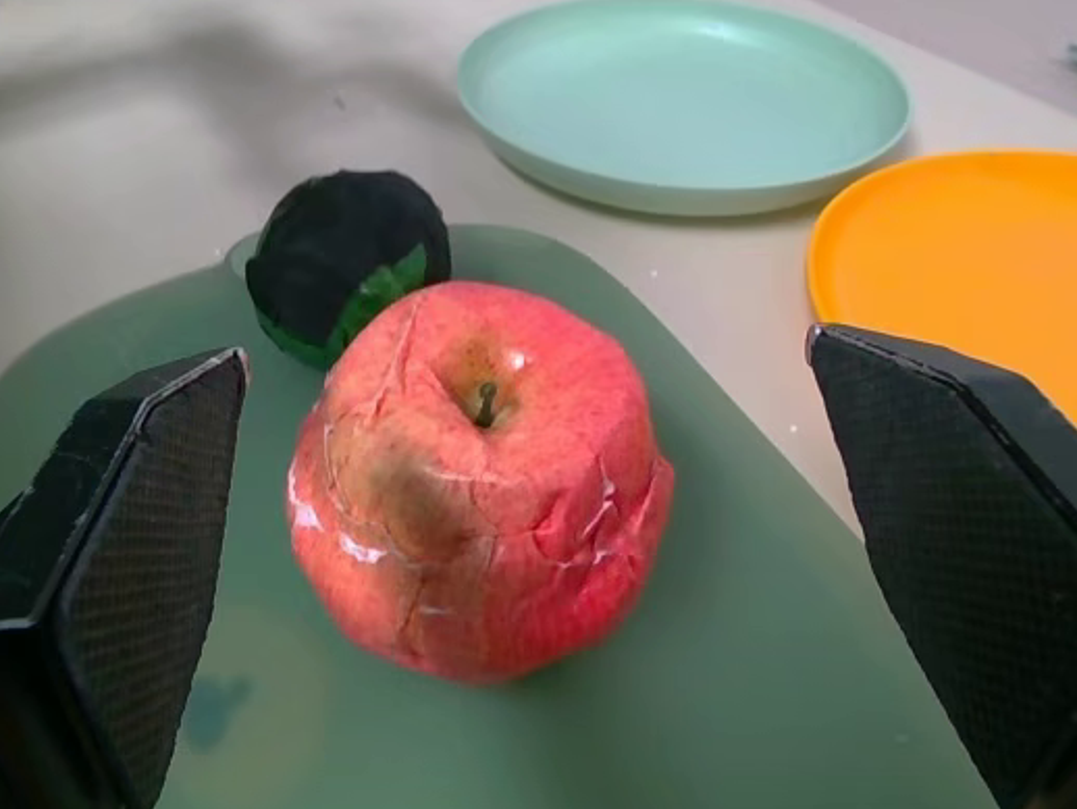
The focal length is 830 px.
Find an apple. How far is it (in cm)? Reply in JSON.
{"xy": [479, 481], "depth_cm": 14.2}
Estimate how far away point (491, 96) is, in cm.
38.9
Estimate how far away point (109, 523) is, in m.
0.064
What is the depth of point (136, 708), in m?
0.067
